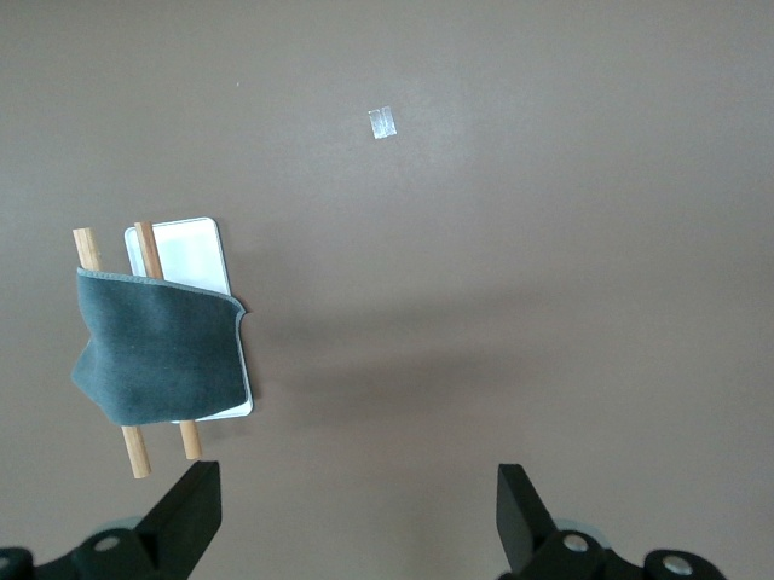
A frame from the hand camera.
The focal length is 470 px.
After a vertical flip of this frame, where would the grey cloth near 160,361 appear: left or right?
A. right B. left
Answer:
B. left
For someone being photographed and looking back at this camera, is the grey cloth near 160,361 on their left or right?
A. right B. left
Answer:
A. right
